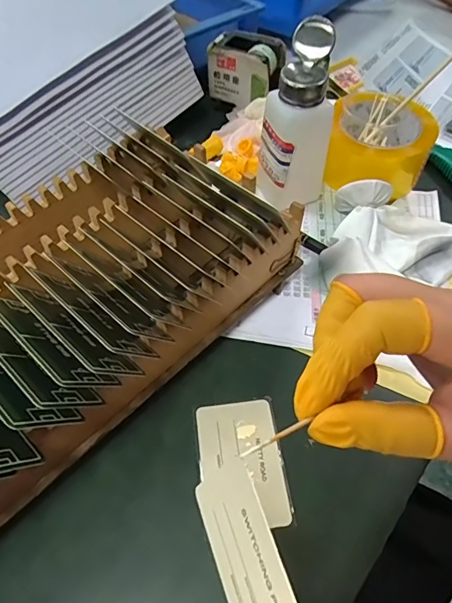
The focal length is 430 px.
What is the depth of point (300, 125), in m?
0.363
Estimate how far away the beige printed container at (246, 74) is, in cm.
50.6
